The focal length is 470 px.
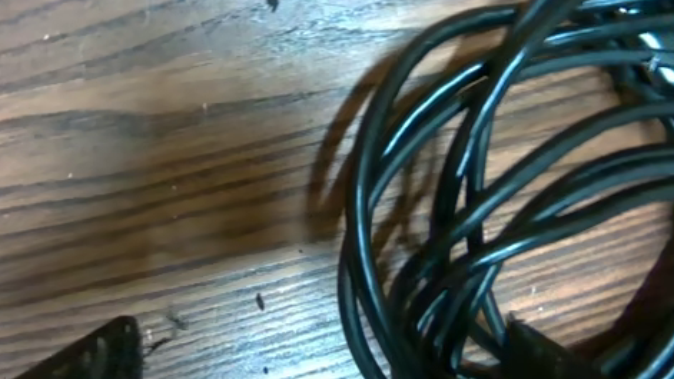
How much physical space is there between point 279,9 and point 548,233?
0.078m

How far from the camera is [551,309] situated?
137 mm

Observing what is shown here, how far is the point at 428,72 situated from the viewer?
0.385ft

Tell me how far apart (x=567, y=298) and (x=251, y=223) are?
9.4 centimetres

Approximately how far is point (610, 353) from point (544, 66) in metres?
0.084

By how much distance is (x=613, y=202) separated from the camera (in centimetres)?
10.0

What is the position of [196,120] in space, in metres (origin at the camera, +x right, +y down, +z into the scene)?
(-0.033, -0.016, 0.109)

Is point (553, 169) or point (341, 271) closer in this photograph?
point (341, 271)

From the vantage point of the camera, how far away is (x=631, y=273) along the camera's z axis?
0.140m

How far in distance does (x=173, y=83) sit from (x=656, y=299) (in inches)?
6.00

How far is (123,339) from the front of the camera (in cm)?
8.7

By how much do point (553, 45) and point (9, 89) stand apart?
0.405 ft

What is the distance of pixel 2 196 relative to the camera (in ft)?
0.343

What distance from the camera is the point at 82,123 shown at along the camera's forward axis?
4.13 inches

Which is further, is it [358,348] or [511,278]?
[511,278]

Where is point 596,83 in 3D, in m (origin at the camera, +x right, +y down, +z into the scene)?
(0.070, -0.029, 0.127)

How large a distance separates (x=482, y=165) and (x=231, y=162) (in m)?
0.059

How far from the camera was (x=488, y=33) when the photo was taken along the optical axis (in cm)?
11.9

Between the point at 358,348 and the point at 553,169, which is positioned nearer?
the point at 358,348

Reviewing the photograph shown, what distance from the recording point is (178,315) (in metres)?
0.117

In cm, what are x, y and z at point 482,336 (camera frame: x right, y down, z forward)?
(3.9, 3.9, 12.5)
